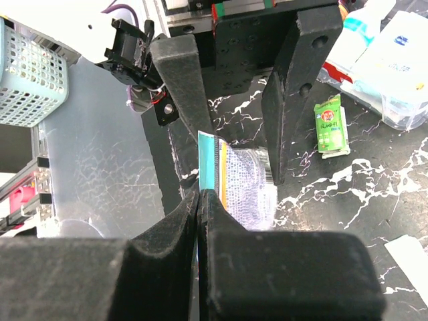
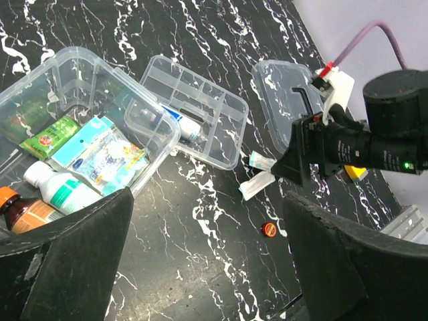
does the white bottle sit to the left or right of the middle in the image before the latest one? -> right
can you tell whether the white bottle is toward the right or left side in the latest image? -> left
